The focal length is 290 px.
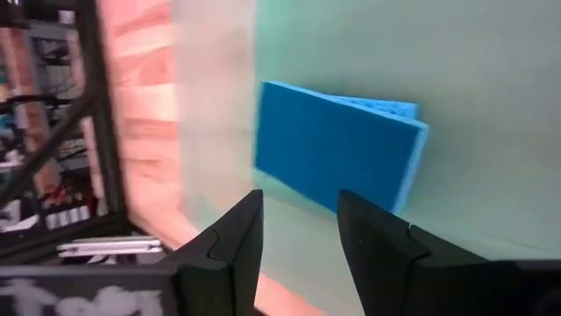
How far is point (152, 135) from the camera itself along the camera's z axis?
0.390 m

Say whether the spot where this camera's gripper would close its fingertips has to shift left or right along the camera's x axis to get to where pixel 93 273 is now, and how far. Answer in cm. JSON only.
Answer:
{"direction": "left", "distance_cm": 3.3}

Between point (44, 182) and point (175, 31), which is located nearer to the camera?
point (175, 31)

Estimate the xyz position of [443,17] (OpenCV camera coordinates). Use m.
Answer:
(0.082, -0.068, 0.141)

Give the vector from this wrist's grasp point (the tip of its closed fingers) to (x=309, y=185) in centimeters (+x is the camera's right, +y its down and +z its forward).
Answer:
(0.9, 0.1, 7.2)

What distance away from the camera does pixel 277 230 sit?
0.253m

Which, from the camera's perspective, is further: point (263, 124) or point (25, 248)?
point (25, 248)

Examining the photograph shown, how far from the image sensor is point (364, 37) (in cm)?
17.0

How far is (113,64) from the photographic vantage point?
0.437 m

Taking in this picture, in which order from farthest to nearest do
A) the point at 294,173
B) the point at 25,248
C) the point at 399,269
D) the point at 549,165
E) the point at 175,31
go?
the point at 25,248, the point at 175,31, the point at 294,173, the point at 549,165, the point at 399,269

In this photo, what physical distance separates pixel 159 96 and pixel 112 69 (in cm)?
15.5

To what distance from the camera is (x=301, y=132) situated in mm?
179

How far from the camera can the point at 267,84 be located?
18.9 centimetres

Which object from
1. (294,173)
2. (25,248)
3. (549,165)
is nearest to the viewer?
(549,165)

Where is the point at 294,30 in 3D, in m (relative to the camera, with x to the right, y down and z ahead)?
(0.011, -0.089, 0.202)

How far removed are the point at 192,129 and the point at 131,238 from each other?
253mm

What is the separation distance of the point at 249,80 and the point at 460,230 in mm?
185

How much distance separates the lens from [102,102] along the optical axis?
45.7 centimetres

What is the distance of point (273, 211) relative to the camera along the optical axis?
0.252m

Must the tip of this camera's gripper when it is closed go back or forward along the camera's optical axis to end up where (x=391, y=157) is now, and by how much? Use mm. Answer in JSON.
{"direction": "forward", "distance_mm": 35}

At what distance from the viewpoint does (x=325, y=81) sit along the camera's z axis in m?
0.193

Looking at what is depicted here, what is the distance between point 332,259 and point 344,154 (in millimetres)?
97

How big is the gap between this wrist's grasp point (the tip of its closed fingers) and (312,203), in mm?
114

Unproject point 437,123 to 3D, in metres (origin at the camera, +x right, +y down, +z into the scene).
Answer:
(0.085, -0.017, 0.152)

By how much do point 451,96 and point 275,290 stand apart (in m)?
0.223

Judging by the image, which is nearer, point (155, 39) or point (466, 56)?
point (466, 56)

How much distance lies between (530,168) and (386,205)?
66 mm
